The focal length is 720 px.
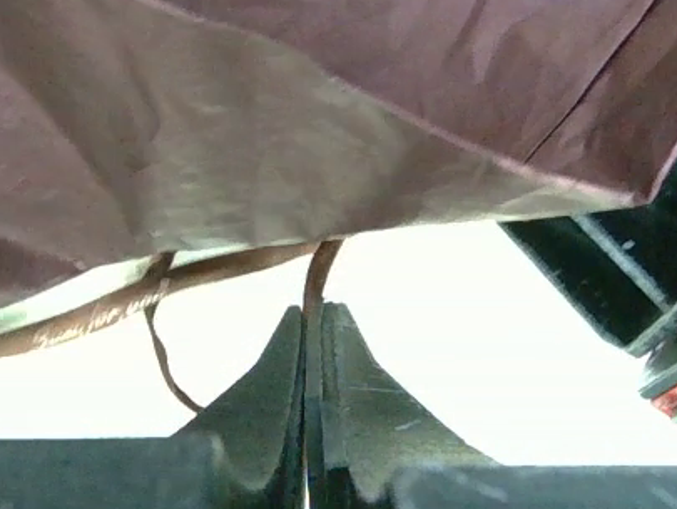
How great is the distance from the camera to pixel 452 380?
0.20 meters

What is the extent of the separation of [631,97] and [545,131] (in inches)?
0.85

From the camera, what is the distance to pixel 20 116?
0.442 feet

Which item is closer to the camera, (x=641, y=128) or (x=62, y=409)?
(x=641, y=128)

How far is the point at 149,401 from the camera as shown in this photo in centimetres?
17.2

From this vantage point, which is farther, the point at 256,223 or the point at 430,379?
the point at 430,379

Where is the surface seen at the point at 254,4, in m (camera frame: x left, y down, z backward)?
(0.018, -0.052, -0.149)

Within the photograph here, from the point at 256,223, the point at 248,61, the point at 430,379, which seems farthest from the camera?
the point at 430,379

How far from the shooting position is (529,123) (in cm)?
13.5

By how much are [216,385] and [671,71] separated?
122 mm

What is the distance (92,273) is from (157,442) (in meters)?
0.13

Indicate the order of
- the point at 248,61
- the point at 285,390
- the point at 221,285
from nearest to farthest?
the point at 285,390 → the point at 248,61 → the point at 221,285

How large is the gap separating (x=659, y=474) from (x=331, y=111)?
3.79 inches

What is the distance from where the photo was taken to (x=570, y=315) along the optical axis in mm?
214

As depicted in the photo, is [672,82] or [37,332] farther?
[37,332]

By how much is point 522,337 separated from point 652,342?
0.08m

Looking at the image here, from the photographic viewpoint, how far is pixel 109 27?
0.13 meters

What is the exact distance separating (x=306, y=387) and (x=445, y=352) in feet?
0.34

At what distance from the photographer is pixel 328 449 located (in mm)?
78

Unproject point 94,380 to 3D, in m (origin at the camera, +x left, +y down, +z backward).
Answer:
(0.057, 0.029, -0.166)

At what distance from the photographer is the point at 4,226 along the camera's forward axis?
142mm

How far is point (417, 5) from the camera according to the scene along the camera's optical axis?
15.7cm

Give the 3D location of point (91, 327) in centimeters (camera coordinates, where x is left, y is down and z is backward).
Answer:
(5.6, 1.6, -16.1)
